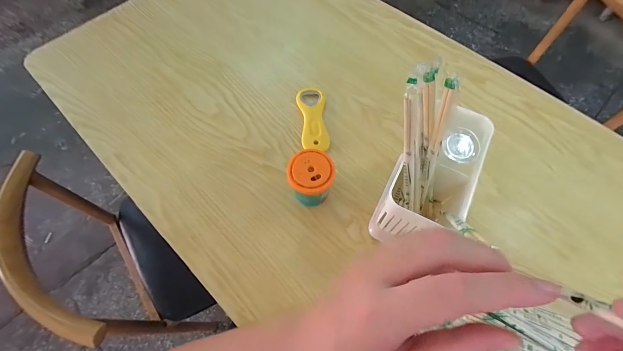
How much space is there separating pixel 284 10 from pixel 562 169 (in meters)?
0.562

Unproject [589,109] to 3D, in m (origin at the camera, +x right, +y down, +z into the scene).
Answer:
(1.226, -0.292, 1.325)

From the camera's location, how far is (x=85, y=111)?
1.692ft

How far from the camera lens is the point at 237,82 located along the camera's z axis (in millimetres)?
526

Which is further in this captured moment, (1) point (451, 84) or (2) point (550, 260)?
(2) point (550, 260)

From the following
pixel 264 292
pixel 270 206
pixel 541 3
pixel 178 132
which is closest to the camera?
pixel 264 292

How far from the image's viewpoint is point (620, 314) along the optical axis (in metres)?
0.134

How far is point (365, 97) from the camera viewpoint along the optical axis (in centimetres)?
50.8

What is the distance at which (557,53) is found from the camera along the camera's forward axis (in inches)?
61.60

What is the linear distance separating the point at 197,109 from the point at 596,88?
5.831 ft

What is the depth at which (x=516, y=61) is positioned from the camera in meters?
0.999

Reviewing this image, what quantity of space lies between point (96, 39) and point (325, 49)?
450 mm

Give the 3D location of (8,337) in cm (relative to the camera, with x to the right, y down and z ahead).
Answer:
(-102.0, 54.4, 101.0)

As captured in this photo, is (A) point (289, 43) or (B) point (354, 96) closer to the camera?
(B) point (354, 96)

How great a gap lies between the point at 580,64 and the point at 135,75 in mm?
1917

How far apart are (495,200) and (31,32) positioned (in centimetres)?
213.2

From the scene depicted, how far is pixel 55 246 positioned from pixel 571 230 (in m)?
1.473

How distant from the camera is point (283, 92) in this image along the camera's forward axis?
0.515 metres

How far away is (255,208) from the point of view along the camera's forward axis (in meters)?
0.427

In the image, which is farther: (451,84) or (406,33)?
(406,33)

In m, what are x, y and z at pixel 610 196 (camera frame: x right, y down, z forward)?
(0.422, 0.030, 0.424)

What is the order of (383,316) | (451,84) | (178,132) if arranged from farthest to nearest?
(178,132) → (451,84) → (383,316)

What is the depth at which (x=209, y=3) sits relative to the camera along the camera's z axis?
0.624m
